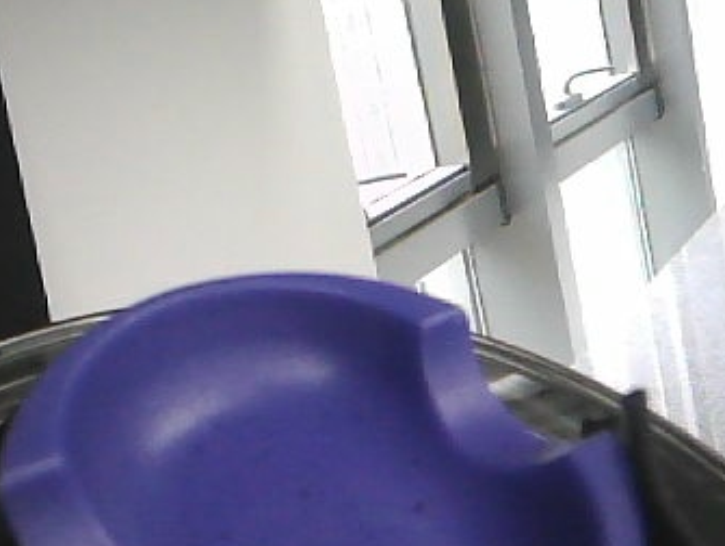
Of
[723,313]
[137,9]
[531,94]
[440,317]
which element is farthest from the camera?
[531,94]

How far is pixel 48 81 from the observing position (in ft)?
1.918

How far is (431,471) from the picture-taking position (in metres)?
0.101

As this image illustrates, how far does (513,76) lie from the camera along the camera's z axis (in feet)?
5.467

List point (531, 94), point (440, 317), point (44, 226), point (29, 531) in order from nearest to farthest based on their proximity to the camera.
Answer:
1. point (29, 531)
2. point (440, 317)
3. point (44, 226)
4. point (531, 94)

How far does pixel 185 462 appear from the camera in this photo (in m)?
0.102

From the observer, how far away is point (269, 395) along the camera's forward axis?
10.8 cm

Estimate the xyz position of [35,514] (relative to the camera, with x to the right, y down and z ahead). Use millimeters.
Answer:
(-27, 20, 88)

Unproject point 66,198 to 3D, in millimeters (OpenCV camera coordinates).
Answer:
(-169, -42, 597)

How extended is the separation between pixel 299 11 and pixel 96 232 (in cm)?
25.8

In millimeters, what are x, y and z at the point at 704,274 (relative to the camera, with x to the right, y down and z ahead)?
(439, 0, 1393)

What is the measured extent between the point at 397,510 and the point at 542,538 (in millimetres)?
13

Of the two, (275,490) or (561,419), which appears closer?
(275,490)

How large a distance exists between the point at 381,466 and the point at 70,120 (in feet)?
1.752

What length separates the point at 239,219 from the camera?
0.725 metres

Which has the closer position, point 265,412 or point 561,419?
point 265,412

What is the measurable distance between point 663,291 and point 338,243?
2.198 ft

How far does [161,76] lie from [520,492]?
59.5 cm

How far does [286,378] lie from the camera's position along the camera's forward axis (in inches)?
4.31

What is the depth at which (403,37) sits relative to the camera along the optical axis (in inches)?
66.92

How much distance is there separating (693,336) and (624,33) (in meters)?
1.343

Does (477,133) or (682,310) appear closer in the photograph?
(682,310)

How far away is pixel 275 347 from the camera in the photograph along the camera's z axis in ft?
0.364
